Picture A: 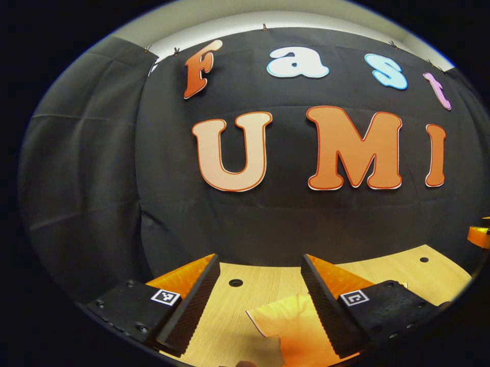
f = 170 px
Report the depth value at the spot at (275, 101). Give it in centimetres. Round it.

50

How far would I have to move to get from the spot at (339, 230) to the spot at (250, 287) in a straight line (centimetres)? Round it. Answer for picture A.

42

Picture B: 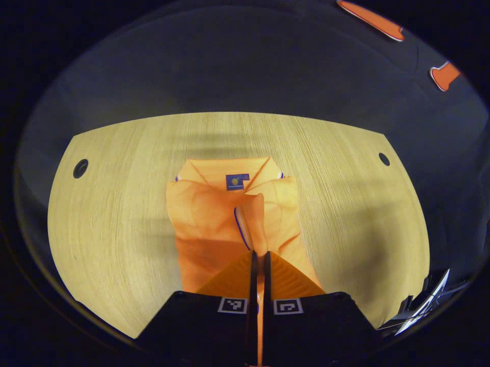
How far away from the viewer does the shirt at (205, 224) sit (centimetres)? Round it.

22

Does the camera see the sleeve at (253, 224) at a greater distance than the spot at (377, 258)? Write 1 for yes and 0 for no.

0

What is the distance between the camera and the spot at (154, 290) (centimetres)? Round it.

17

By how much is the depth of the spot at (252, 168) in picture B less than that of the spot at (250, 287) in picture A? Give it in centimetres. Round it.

24

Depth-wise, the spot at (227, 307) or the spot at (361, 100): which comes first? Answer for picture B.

spot at (227, 307)

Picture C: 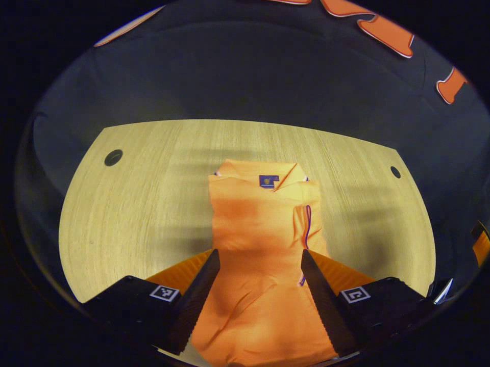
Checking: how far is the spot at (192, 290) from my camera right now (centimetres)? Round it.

8

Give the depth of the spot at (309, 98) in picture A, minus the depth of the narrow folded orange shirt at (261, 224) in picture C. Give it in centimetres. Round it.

18

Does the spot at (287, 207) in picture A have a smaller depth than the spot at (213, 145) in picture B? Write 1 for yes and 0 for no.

0

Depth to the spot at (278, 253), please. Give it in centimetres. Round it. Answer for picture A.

60

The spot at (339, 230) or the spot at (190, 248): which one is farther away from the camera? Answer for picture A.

spot at (190, 248)

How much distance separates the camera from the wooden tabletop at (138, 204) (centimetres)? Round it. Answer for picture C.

27

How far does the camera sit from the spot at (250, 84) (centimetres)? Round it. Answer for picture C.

29

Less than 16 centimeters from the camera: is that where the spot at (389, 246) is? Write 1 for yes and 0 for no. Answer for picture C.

0

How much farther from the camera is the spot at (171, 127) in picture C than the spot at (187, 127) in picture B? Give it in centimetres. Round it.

6

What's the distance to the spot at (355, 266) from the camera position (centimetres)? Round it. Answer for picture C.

22

